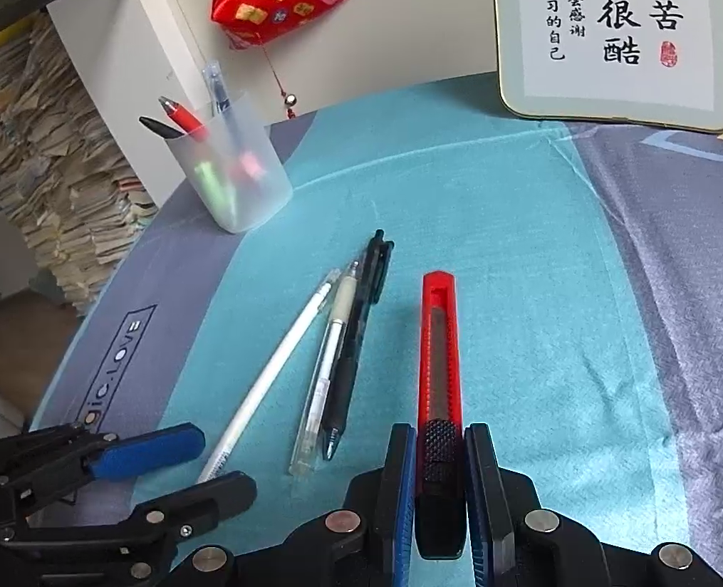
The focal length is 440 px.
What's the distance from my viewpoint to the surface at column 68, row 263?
1337 millimetres
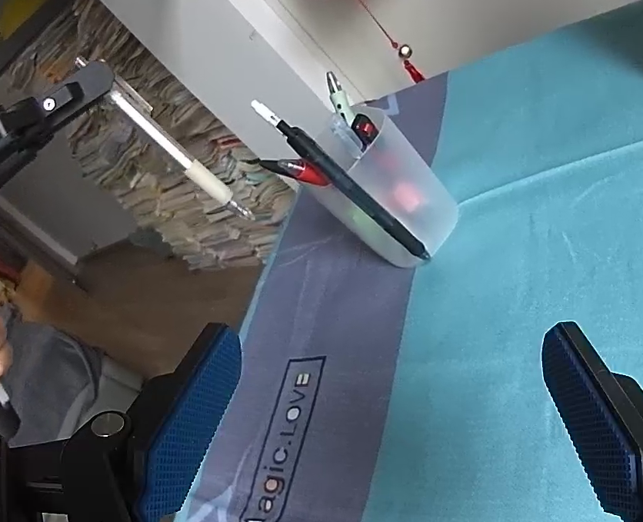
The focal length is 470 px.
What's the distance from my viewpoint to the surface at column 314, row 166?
260 millimetres
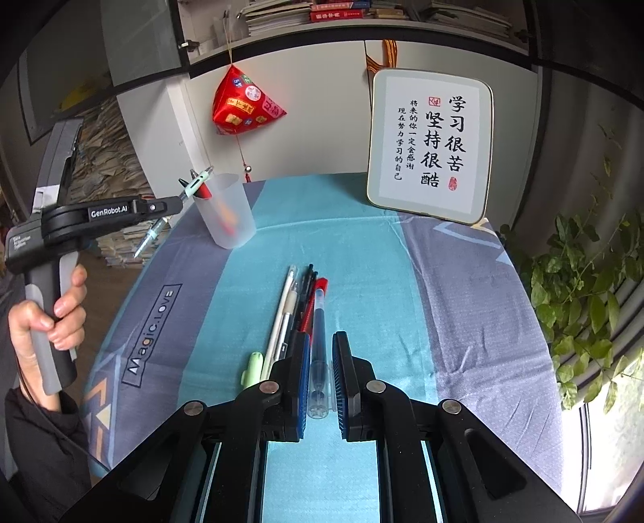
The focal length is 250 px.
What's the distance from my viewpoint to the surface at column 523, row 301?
225 millimetres
